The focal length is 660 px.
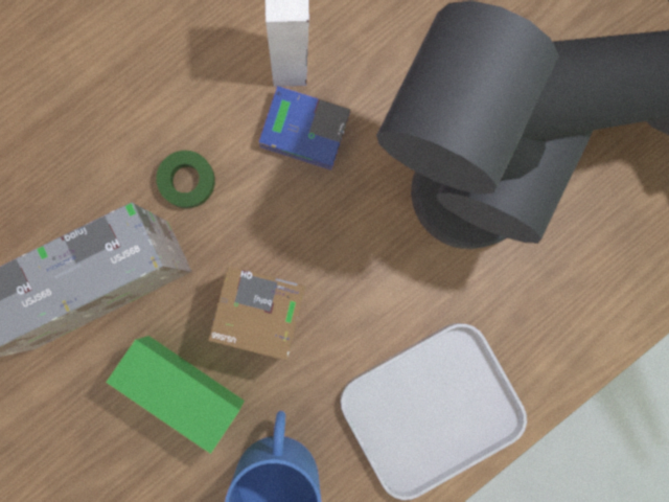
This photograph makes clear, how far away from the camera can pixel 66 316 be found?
1.907 feet

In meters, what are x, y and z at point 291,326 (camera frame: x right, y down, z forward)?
(-0.043, 0.075, 0.647)

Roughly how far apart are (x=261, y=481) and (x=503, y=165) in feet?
1.449

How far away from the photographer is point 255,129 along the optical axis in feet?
2.445

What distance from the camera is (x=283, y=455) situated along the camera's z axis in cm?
64.2

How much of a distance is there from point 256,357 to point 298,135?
0.249 metres

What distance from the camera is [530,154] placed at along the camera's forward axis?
1.733 feet

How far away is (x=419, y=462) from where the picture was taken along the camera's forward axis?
0.729 m

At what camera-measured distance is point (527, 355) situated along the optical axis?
74.6 centimetres

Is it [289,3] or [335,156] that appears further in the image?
[335,156]

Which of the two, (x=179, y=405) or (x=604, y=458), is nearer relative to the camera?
(x=179, y=405)

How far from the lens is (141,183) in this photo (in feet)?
2.410

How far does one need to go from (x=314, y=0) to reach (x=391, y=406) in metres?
0.469

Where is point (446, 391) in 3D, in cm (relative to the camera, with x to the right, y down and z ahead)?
(12.4, 15.6, 73.5)

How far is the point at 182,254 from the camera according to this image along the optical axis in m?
0.718

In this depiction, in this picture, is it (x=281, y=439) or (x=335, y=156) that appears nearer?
(x=281, y=439)

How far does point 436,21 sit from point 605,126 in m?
0.171
